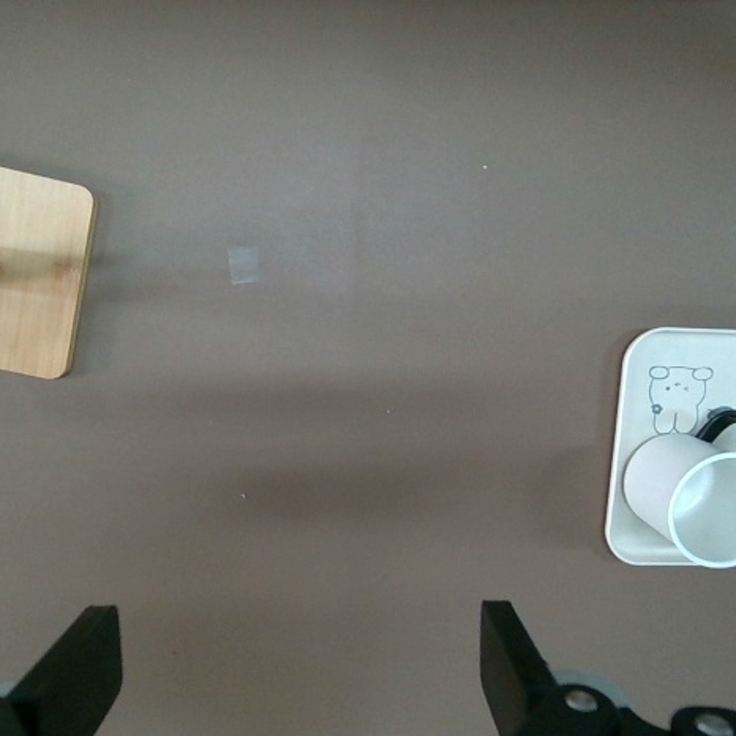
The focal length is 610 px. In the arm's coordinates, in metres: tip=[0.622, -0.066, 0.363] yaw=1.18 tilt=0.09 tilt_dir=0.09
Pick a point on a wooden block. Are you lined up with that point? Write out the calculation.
Wooden block: at (13, 322)
Going straight down, the gripper lands at: (312, 386)
Error right in the image ≈ -0.242 m
Error up in the image ≈ 0.062 m
Image right, in the arm's axes = (cos(yaw), sin(yaw)) = (cos(1.18), sin(1.18)) = (0.381, 0.925)
Image up, in the arm's axes = (-sin(yaw), cos(yaw)) = (-0.925, 0.381)
Move = error right × image right + error up × image up = -0.242 × (0.381, 0.925) + 0.062 × (-0.925, 0.381) = (-0.150, -0.200) m
Target = tip + move = (0.622, -0.066) + (-0.150, -0.200) = (0.472, -0.266) m
Length of the move = √((-0.150)² + (-0.200)²) = 0.250 m
Lined up (within 0.02 m)? 0.250 ≥ 0.02, so no
